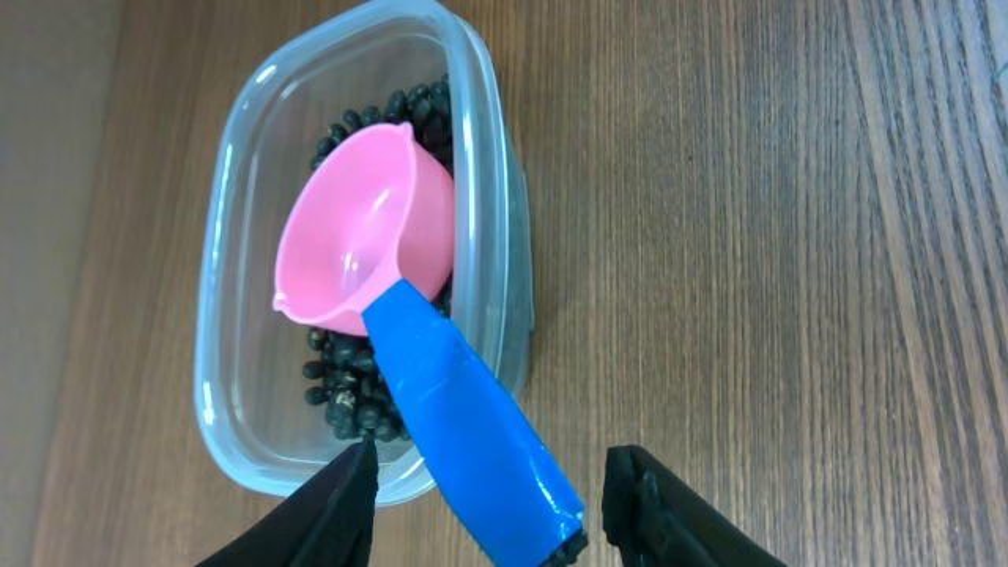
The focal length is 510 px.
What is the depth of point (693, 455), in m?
0.166
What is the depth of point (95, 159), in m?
0.414
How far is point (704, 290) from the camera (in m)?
0.174
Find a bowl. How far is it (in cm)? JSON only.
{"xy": [386, 48], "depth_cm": 18.0}
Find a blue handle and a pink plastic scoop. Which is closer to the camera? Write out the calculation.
Blue handle: at (506, 487), depth ≈ 9.7 cm
Pink plastic scoop: at (369, 230), depth ≈ 19.3 cm
Depths: 9.7 < 19.3
Closer to the camera: blue handle
